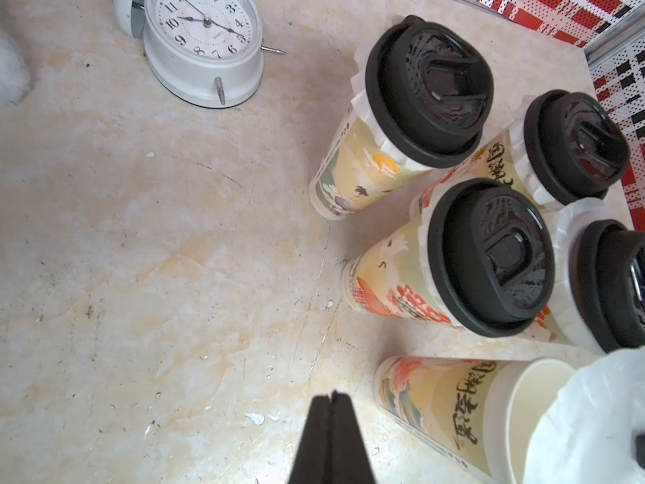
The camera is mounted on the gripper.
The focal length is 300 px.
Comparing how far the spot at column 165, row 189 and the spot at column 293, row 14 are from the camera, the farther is the spot at column 293, row 14.
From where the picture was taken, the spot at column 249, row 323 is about 0.288 metres away.
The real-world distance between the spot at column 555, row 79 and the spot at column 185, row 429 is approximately 0.775 metres.
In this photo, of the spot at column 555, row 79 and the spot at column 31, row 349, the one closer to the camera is the spot at column 31, row 349.
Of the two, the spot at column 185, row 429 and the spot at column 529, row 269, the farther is the spot at column 185, row 429.
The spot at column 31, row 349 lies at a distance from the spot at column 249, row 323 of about 0.160 metres.
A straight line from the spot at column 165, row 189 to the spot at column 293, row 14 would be 0.267 metres long.
